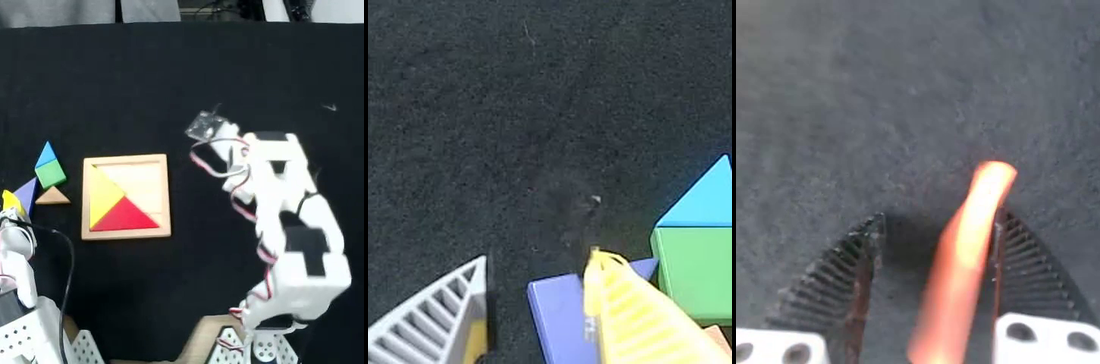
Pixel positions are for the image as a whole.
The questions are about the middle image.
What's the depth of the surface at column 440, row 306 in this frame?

The depth is 109 mm.

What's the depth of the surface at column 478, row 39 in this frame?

The depth is 268 mm.

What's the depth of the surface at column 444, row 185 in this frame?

The depth is 220 mm.

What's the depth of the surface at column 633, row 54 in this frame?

The depth is 271 mm.

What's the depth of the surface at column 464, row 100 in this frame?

The depth is 245 mm.

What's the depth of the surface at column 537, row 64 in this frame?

The depth is 262 mm.

